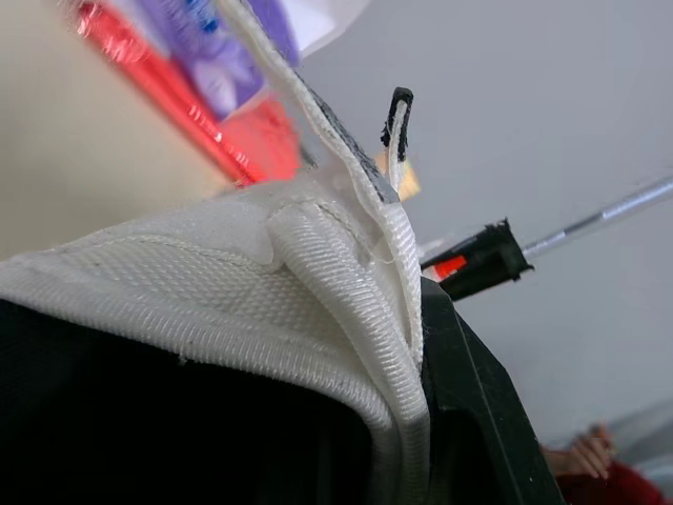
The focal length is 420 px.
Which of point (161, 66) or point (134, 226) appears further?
point (161, 66)

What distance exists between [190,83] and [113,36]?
0.048 metres

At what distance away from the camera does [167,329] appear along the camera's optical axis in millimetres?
55

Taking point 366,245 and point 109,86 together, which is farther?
point 109,86

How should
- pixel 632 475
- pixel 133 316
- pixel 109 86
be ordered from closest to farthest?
pixel 133 316 < pixel 109 86 < pixel 632 475

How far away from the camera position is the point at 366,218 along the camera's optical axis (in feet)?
0.215

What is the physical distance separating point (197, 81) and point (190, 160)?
4.9cm

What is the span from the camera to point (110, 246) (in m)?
0.060

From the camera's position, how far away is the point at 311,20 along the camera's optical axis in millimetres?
286

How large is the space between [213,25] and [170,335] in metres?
0.244

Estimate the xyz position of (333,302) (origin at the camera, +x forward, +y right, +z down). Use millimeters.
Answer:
(55, -1, 7)

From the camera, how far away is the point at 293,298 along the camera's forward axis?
0.058m

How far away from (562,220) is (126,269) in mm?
932

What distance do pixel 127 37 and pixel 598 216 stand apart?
0.910 m

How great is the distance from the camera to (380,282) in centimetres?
6.3

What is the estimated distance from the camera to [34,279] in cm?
5.6

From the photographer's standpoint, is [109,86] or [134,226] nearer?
[134,226]

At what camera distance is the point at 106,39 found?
221 millimetres

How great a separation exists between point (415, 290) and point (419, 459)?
0.023m

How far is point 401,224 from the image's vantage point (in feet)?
0.211

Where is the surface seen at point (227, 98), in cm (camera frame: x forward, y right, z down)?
(26.5, -7.1, -9.9)

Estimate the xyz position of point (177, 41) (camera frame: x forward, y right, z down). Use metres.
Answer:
(0.244, -0.096, -0.126)

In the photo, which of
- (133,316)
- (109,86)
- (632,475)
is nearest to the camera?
(133,316)
